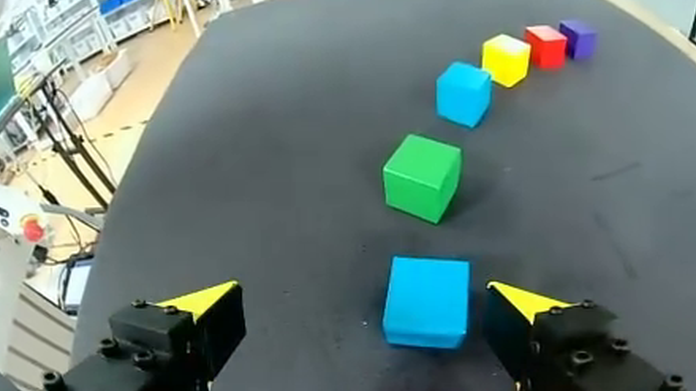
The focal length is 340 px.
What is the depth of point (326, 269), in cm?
15.9
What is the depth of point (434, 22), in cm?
34.9
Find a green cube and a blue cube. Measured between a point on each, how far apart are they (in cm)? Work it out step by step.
Green cube: at (423, 167), depth ~ 16.0 cm
Blue cube: at (426, 293), depth ~ 11.6 cm
Offset across the image ~ 4.7 cm
Depth offset = 16.0 - 11.6 = 4.4 cm
Straight-line distance = sqrt(offset across the image**2 + depth offset**2) = sqrt(4.7**2 + 4.4**2) = 6.4 cm
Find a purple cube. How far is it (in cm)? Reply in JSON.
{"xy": [581, 38], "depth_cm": 26.3}
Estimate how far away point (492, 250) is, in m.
0.16
